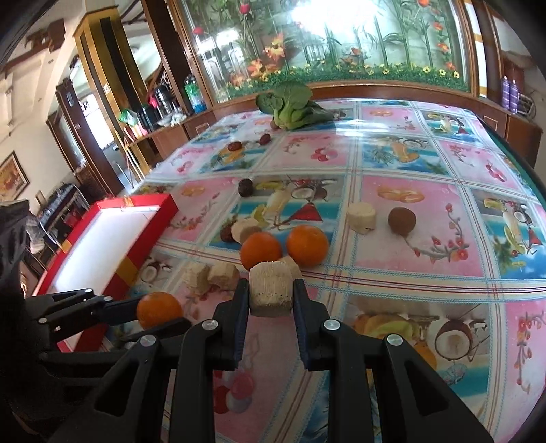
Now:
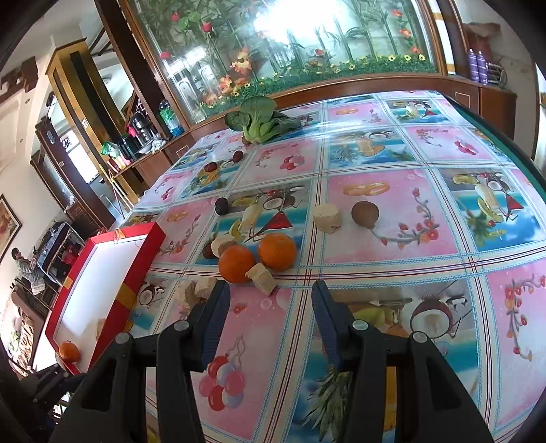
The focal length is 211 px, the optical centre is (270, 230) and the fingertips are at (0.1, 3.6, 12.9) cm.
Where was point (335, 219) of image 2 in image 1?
[372, 220]
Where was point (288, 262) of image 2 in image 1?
[319, 259]
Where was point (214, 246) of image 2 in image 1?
[236, 229]
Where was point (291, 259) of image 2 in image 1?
[322, 256]
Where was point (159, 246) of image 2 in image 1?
[169, 221]
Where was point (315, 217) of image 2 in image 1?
[349, 215]
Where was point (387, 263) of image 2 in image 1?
[418, 276]
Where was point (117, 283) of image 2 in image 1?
[120, 254]
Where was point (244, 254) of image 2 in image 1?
[271, 243]
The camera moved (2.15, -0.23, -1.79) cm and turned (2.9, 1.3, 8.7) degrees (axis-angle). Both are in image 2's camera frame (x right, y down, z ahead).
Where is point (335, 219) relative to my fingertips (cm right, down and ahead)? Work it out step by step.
In image 1: (372, 220)
Lens distortion: too large to triangulate
Depth by eye: about 18.4 cm
Right of the camera: about 5.9 cm
Down from the camera: about -1.1 cm
From the fingertips = (right, down, depth) - fingertips = (5.9, -1.1, 18.4) - (0.1, 3.6, 12.9) = (5.8, -4.7, 5.5) cm
Would the fingertips close on that exact spot? no
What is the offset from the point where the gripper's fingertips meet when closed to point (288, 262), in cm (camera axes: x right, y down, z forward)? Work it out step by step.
In image 1: (319, 259)
Lens distortion: small
With the camera's turn undone = (319, 259) rotated by (-2.9, -1.3, -8.7) degrees = (319, 262)
Shift in x = 319 - 288 = 31 px
Pixels from centre = 319 - 270 = 49 px
Depth = (focal length * move right - pixels from centre * move ahead) / shift = (211 * 2.15 - 49 * (-1.79)) / 31 = (453.65 - (-87.71)) / 31 = 541.36 / 31 = 17.5 cm
Right of the camera = (x - centre x) * depth / focal length = (288 - 270) * 17.5 / 211 = 1.5 cm
Down from the camera = (y - centre y) * depth / focal length = (262 - 230) * 17.5 / 211 = 2.7 cm
From the fingertips = (right, down, depth) - fingertips = (1.5, 2.7, 17.5) - (0.1, 3.6, 12.9) = (1.4, -0.9, 4.6) cm
Would the fingertips close on that exact spot? no
